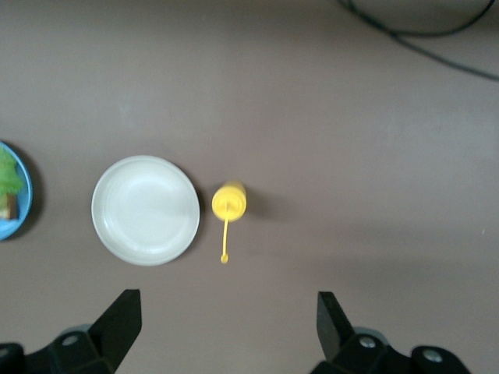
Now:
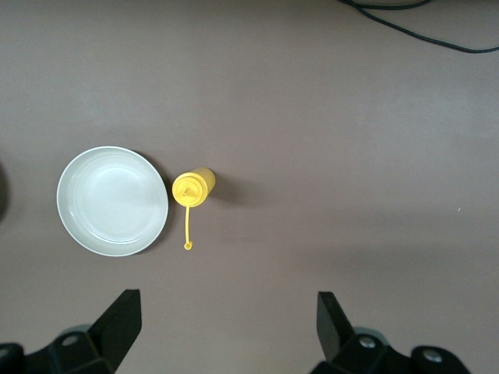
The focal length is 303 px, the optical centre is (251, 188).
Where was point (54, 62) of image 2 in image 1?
[97, 75]
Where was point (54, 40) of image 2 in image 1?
[99, 54]
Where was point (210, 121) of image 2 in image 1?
[243, 137]
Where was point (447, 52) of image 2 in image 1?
[476, 79]
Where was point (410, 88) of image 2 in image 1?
[439, 112]
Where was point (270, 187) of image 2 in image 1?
[299, 202]
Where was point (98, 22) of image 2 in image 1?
[141, 39]
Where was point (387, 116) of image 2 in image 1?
[416, 138]
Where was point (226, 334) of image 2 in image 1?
[248, 346]
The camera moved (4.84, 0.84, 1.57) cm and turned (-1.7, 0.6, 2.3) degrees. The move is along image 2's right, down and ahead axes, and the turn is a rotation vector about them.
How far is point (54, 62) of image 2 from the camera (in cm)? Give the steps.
Same point in image 1: (97, 75)
Lens distortion: small
Corrected for the turn = (97, 75) rotated by (1.7, -0.6, -2.3) degrees = (87, 70)
Disparity in x = 87 - 54 = 33 px
Pixels from centre = 87 - 251 = -164 px
Depth = (focal length * move right - pixels from centre * move ahead) / disparity = (303 * 4.84 - (-164) * 1.57) / 33 = (1466.52 - (-257.48)) / 33 = 1724 / 33 = 52.2 cm
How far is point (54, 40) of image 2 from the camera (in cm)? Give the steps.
Same point in image 1: (99, 54)
Lens distortion: small
Corrected for the turn = (99, 54) rotated by (1.7, -0.6, -2.3) degrees = (87, 49)
Disparity in x = 87 - 54 = 33 px
Pixels from centre = 87 - 251 = -164 px
Depth = (focal length * move right - pixels from centre * move ahead) / disparity = (303 * 4.84 - (-164) * 1.57) / 33 = (1466.52 - (-257.48)) / 33 = 1724 / 33 = 52.2 cm
